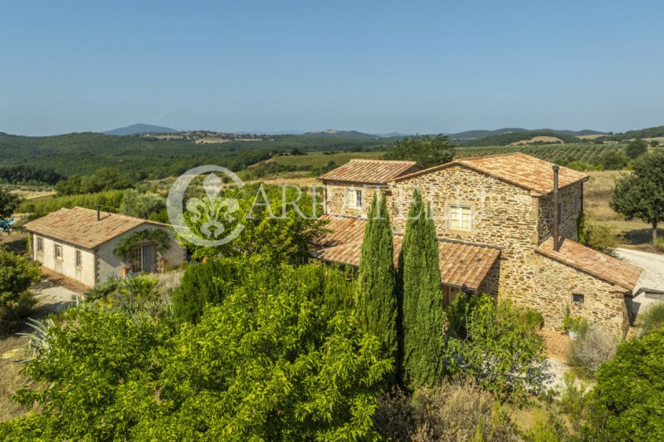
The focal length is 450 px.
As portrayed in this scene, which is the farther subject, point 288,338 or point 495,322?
point 495,322

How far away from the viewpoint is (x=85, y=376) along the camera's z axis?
6387mm

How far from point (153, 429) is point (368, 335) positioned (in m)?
3.31

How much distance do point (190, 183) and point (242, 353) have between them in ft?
157

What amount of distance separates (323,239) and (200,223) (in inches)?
218

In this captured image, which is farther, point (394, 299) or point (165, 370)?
point (394, 299)

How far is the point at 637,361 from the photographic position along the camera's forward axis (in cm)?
816

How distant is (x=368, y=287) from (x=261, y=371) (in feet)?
16.8

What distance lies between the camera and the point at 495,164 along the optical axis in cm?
1767

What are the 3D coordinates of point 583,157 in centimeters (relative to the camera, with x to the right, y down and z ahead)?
(4126, -1043, 7344)

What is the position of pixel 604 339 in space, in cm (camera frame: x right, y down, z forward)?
(768, 333, 1259)

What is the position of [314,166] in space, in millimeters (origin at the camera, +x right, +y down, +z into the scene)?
(-3092, -9420, 77438)

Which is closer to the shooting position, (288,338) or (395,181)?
(288,338)

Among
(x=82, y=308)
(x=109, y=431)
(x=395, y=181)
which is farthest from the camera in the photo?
(x=395, y=181)

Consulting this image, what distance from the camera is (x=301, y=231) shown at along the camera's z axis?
57.7 feet

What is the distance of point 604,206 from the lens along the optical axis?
38.8m

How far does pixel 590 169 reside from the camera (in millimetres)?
55562

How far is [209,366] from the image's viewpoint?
6145mm

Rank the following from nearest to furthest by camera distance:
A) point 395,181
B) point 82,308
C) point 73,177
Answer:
1. point 82,308
2. point 395,181
3. point 73,177

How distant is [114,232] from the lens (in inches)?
891

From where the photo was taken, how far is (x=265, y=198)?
17516 mm

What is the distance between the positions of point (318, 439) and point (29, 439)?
374 cm

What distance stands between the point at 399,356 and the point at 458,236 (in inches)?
289
